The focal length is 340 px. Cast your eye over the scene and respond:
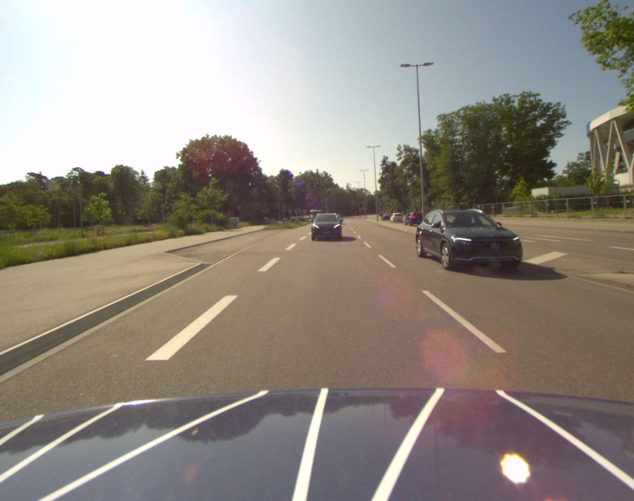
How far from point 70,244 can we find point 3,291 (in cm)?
877

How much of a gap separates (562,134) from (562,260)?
68.8 metres

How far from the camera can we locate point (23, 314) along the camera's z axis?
6.15 meters

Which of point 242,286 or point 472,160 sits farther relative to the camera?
point 472,160

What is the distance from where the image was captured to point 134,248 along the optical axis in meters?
20.4

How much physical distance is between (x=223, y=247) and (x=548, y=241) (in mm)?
17086

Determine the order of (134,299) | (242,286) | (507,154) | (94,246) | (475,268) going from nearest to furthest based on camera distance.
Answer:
(134,299), (242,286), (475,268), (94,246), (507,154)

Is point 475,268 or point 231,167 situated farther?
point 231,167

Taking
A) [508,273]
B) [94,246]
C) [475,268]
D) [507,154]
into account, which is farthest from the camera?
[507,154]

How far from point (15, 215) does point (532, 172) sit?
84.3m

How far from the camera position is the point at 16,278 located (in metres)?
10.9

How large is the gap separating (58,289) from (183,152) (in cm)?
7274

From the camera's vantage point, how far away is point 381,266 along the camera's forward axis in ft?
34.9

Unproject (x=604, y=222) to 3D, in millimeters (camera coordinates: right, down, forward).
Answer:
(22524, -2268, 26134)

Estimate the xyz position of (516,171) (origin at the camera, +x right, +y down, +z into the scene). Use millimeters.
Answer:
(42981, -17141, 71156)

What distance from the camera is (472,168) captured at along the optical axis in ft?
224

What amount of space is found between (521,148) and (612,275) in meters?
67.2

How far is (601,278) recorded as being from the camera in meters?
7.89

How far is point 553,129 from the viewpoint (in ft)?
212

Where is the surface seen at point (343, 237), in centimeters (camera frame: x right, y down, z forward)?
(185, -94, 2335)

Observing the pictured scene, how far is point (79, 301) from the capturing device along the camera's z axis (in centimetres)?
686

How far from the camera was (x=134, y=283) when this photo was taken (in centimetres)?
866

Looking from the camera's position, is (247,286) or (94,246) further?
(94,246)
